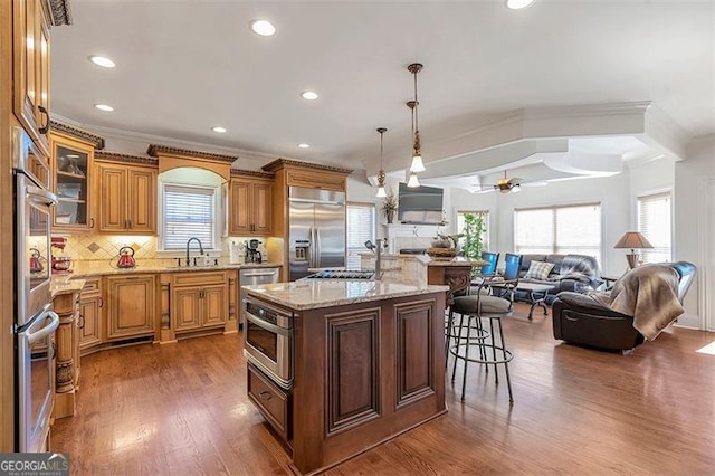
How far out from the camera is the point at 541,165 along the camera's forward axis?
6270 millimetres

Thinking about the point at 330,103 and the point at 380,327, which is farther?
the point at 330,103

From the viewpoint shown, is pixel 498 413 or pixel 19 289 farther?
pixel 498 413

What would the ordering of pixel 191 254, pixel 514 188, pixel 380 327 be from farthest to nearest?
pixel 514 188, pixel 191 254, pixel 380 327

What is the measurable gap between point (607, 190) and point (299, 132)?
605cm

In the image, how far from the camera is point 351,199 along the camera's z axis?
254 inches

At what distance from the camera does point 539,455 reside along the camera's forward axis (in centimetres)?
202

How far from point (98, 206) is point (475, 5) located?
4.45 m

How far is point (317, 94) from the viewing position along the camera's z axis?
3.43 m

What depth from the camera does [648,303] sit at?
363 cm

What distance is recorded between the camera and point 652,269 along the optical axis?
372 cm

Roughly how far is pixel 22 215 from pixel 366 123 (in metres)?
3.61

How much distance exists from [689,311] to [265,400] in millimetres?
6083

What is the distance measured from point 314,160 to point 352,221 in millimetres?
1316

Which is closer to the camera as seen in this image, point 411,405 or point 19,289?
point 19,289

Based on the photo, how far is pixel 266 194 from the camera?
17.9ft

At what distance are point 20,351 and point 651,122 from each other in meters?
5.47

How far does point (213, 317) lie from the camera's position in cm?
453

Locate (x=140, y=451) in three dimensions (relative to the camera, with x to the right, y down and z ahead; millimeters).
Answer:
(-1284, 1264, 2047)

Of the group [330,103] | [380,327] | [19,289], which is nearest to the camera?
[19,289]

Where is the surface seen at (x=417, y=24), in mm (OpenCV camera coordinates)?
(395, -1413, 2287)

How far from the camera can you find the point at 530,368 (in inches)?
134

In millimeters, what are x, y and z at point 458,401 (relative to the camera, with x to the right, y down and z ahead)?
(789, 1277, 2703)
